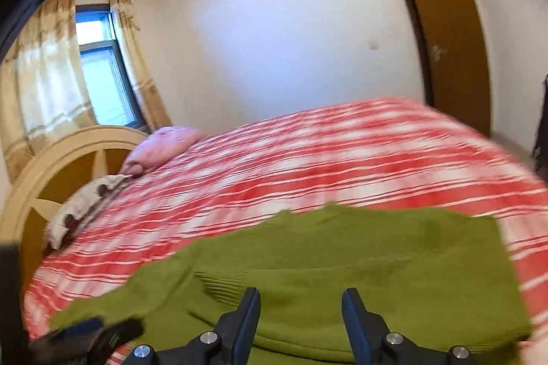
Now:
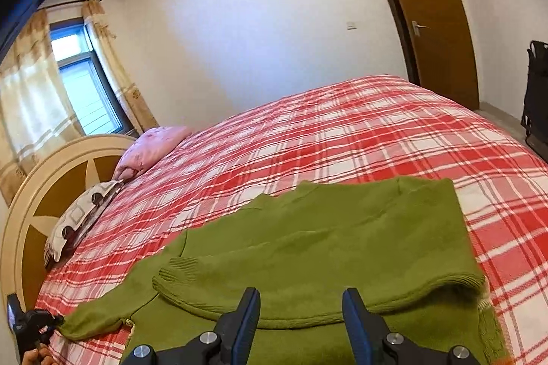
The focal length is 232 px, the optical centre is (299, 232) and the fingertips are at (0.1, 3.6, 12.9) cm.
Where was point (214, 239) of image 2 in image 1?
[233, 252]
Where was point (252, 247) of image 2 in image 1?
[278, 266]
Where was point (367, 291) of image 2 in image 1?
[396, 328]
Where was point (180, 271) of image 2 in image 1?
[193, 284]
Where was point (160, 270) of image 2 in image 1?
[169, 279]
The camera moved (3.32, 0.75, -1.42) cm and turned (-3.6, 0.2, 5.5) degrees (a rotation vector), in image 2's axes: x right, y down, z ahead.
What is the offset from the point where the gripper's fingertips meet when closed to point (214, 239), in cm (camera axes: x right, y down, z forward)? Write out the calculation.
Match in image 1: (233, 252)
Lens distortion: too large to triangulate
Depth ~ 32.3 cm
Right of the camera ~ -12.4 cm
Down from the camera ~ 0.9 cm
From the fingertips = (right, down, depth) - fingertips = (-12.4, 0.9, 32.3) - (0.1, 3.6, 12.9) = (-12.5, -2.7, 19.4) cm
If I closed now, would that point be between the fingertips? no
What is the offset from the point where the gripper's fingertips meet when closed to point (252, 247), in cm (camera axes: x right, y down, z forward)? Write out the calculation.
Match in image 1: (278, 266)
Lens distortion: small
With the camera's turn undone = (278, 266) rotated by (3.6, -0.2, -5.5) degrees = (280, 253)
Parallax in x = 280 - 252 = 28 px
Pixels from centre = 280 - 299 = -19 px
Depth = (focal length * move right - pixels from centre * move ahead) / parallax = (232 * 3.32 - (-19) * (-1.42)) / 28 = (770.24 - 26.98) / 28 = 743.26 / 28 = 26.5 cm
Right of the camera = (x - centre x) * depth / focal length = (252 - 299) * 26.5 / 232 = -5.4 cm
Down from the camera = (y - centre y) * depth / focal length = (247 - 232) * 26.5 / 232 = 1.7 cm
From the fingertips = (right, down, depth) - fingertips = (-5.4, 1.7, 26.5) - (0.1, 3.6, 12.9) = (-5.5, -1.9, 13.6) cm
If I closed now, would that point be between the fingertips? no
